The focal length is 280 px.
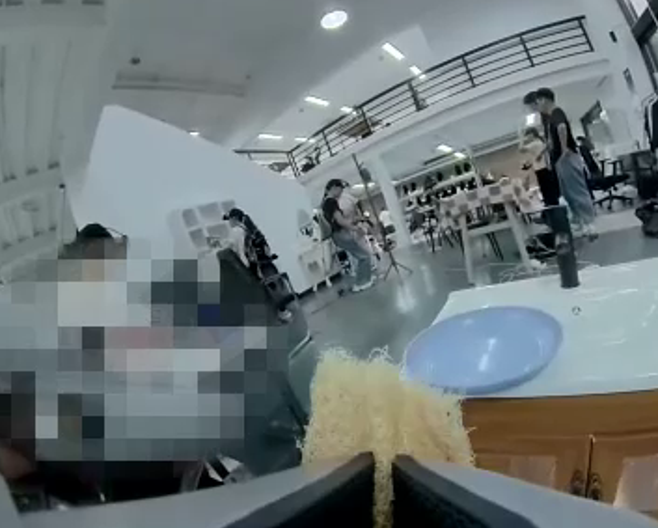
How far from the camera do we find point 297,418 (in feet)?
4.040

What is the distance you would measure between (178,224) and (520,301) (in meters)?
3.683

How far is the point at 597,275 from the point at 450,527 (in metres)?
0.671

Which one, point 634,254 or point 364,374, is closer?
point 364,374

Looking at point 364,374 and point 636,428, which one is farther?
point 636,428

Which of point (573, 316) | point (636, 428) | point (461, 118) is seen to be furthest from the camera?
point (461, 118)

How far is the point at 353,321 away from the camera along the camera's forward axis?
2525 millimetres

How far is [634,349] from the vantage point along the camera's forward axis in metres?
0.226

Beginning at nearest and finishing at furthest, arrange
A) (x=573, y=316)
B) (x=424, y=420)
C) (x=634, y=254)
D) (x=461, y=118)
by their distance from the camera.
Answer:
1. (x=424, y=420)
2. (x=573, y=316)
3. (x=634, y=254)
4. (x=461, y=118)

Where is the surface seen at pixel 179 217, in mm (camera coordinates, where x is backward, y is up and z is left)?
(-3437, 606, 1832)

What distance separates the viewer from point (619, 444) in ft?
0.636

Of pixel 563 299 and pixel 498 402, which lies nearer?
pixel 498 402

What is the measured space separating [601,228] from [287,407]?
10.408 ft

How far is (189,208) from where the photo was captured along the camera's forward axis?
357.0 cm

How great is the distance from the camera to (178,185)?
355.3cm

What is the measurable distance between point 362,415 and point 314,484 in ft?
0.128

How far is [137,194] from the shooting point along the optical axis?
10.016 feet

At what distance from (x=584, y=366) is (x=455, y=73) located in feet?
20.370

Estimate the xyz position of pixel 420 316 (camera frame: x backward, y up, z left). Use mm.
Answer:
(-2058, -391, -698)

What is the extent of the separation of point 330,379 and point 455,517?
0.075m

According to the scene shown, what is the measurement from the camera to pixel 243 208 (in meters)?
4.212

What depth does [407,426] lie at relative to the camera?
0.325ft

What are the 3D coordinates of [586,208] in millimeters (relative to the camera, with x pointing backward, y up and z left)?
(-2073, 666, -2422)
